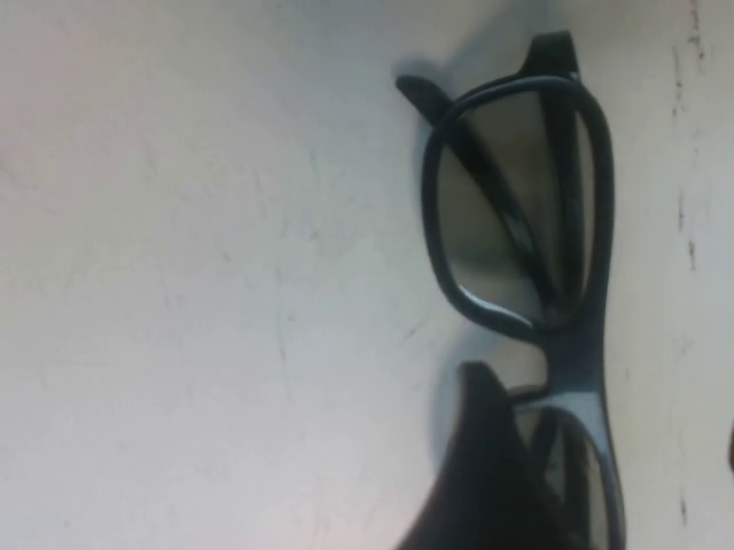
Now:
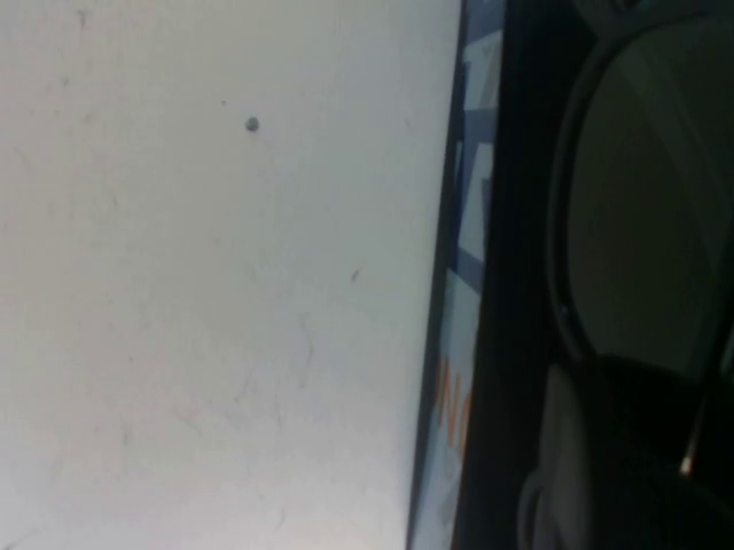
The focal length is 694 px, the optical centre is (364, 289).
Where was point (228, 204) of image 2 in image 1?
out of view
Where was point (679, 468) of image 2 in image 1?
on the gripper
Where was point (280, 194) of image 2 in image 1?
out of view
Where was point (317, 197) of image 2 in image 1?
out of view
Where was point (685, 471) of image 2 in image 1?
on the gripper
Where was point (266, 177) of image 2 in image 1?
out of view
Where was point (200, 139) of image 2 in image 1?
out of view
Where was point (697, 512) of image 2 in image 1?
on the gripper
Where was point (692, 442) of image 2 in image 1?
on the gripper
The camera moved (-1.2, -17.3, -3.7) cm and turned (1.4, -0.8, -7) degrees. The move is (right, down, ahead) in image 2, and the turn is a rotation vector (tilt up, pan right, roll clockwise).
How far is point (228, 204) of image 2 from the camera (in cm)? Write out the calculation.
In image 1: out of view, so can't triangulate
Estimated depth ≈ 17.8 cm
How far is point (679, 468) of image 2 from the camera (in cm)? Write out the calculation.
In image 1: it moves with the camera, so can't triangulate
Estimated depth ≈ 8.2 cm
